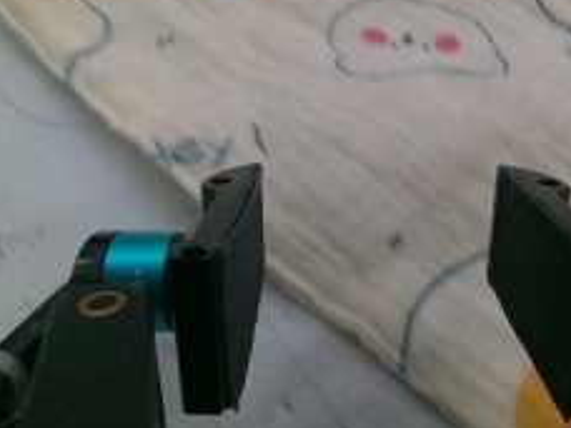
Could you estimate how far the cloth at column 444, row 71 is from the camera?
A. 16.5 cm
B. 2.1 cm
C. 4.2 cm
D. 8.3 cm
A

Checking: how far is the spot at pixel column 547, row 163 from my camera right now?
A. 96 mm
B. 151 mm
B

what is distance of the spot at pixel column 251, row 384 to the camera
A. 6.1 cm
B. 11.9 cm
B

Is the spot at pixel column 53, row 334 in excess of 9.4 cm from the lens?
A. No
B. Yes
A

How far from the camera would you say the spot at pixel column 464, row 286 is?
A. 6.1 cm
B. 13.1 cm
B

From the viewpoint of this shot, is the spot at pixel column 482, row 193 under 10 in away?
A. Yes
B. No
A

